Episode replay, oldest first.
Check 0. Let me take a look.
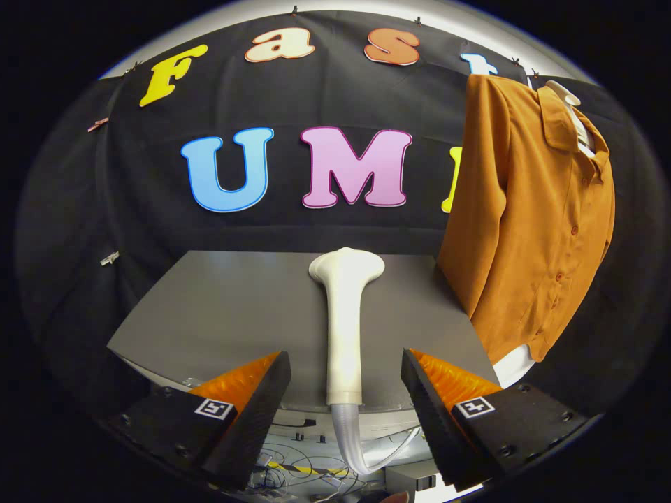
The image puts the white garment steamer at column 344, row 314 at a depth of 26 centimetres.
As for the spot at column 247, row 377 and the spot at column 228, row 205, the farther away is the spot at column 228, row 205.
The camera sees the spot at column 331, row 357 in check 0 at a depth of 21 centimetres.
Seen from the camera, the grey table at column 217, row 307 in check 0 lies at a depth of 30 centimetres.
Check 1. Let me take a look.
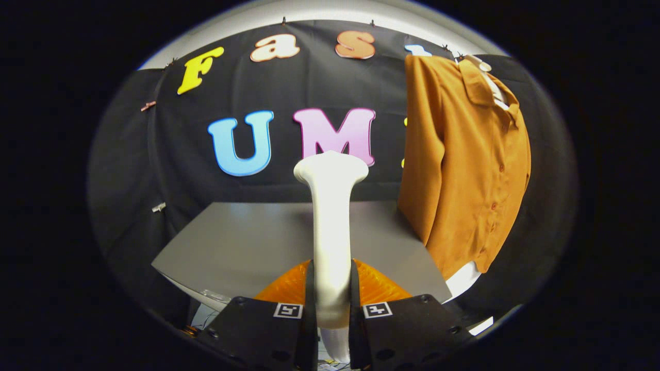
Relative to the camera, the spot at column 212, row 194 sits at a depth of 68 centimetres.
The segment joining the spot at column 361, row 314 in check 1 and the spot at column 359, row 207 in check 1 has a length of 34 centimetres.
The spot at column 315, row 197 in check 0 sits 74 centimetres from the camera.
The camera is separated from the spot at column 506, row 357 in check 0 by 33 centimetres.
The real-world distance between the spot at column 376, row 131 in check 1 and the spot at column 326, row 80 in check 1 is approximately 36 centimetres.
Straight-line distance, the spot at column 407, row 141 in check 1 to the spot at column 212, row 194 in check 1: 85 centimetres.
